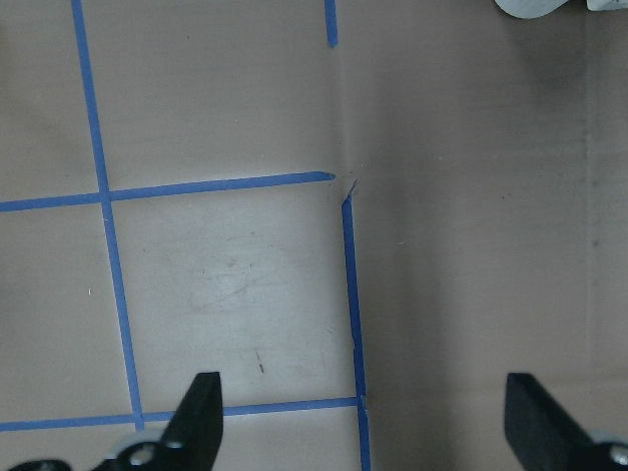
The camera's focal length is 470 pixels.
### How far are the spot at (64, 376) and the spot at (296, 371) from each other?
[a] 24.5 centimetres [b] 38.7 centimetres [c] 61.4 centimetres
a

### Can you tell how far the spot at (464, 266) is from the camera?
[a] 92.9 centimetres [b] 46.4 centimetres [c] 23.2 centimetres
b

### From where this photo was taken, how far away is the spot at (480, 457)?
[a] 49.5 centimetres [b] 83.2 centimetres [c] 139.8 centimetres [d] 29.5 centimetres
a

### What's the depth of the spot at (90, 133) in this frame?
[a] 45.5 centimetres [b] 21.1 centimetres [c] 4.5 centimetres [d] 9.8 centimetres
a

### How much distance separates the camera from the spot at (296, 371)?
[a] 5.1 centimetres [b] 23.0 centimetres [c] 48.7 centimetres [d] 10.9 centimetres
c

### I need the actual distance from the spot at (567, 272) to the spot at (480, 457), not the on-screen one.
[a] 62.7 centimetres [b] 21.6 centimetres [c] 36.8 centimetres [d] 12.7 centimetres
b

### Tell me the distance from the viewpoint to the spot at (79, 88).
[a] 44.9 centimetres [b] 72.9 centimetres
a

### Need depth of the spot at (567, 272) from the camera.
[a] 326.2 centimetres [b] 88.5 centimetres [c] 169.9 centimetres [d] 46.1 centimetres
d

